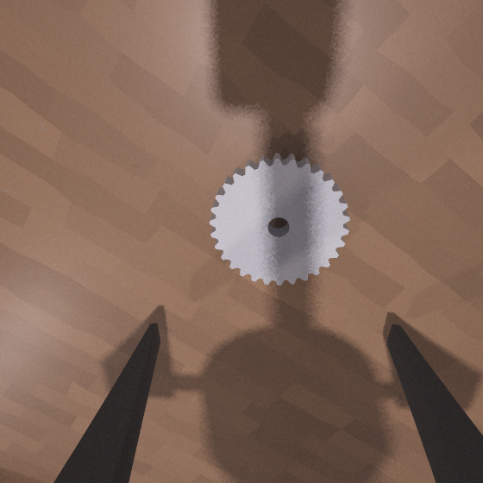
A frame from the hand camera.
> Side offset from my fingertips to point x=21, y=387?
It comes to 0.12 metres left.
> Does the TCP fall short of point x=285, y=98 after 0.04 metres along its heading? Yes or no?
no
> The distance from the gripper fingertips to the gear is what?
0.05 metres from the fingertips.
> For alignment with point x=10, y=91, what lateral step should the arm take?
From here, 0.09 metres left.
